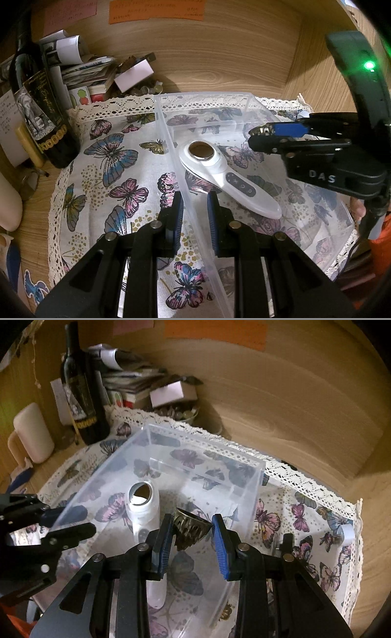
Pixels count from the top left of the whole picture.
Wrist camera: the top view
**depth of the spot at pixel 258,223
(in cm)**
15.8 cm

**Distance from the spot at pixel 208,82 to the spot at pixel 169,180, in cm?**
29.4 cm

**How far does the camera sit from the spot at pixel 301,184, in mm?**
203 mm

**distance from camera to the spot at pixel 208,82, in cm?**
36.0 cm

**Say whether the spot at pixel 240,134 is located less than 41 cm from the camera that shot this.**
yes

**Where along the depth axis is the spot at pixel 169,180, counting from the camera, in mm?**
187 mm

